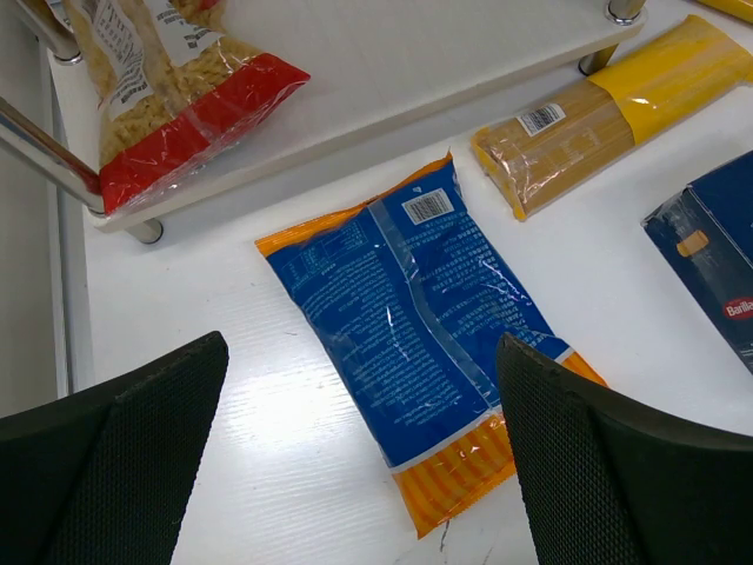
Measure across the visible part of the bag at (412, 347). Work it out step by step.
Actual size: about 16.4 cm
Opposite edges: (346, 385), (521, 287)
Size in the image = sqrt((521 - 346)^2 + (385 - 287)^2) = 201 px
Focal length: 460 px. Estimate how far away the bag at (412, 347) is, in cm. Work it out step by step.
Depth = focal length * actual size / size in the image = 460 * 16.4 / 201 = 37.5 cm
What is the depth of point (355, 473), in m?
0.367
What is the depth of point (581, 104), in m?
0.414
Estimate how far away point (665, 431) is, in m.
0.071
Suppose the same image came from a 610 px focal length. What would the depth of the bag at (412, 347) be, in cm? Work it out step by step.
Depth = focal length * actual size / size in the image = 610 * 16.4 / 201 = 49.8 cm
